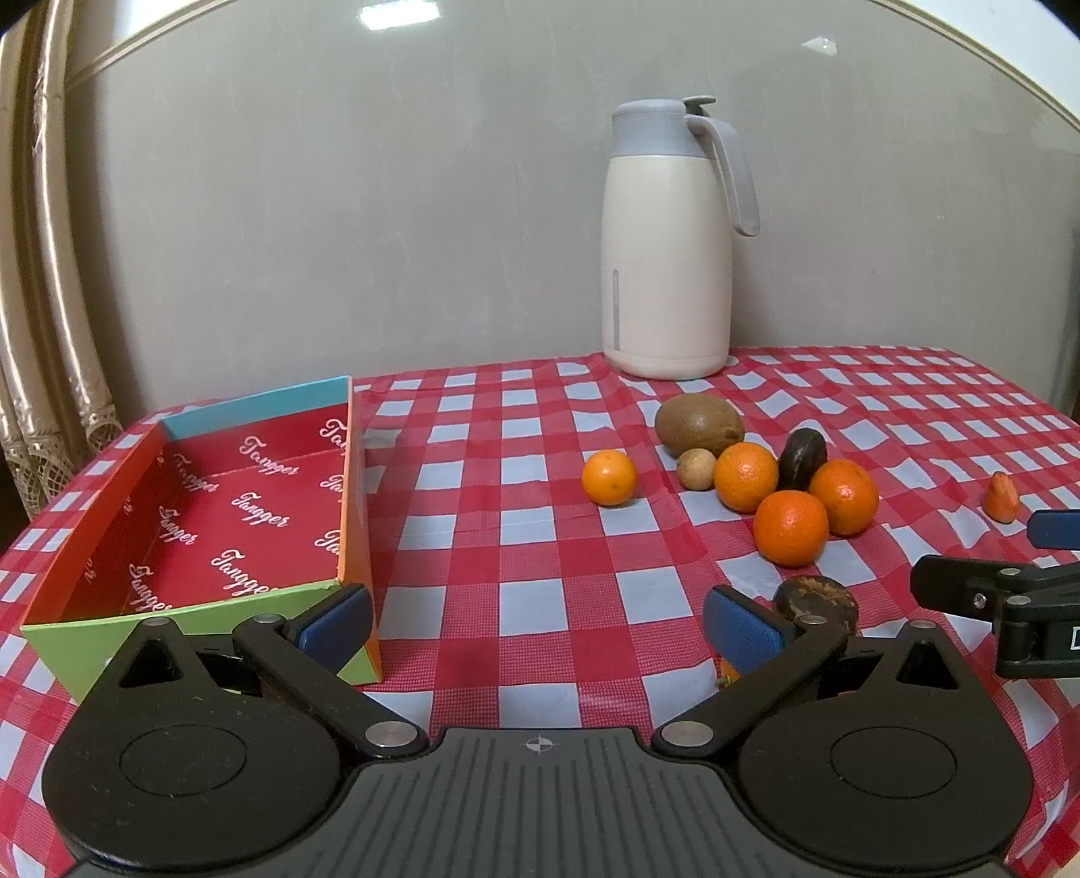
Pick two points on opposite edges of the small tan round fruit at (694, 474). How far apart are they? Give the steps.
Real span ~ 2.4 cm
Opposite edges: (693, 490), (698, 448)
Apparent span = sqrt((698 - 693)**2 + (490 - 448)**2) = 42 px
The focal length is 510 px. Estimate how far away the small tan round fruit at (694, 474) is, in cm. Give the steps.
Distance = focal length * real span / apparent span = 510 * 2.4 / 42 = 29.1 cm
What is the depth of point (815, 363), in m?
0.471
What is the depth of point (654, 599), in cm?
21.8
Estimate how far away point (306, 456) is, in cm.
34.9
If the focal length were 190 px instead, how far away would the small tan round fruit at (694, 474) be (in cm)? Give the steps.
Distance = focal length * real span / apparent span = 190 * 2.4 / 42 = 10.9 cm
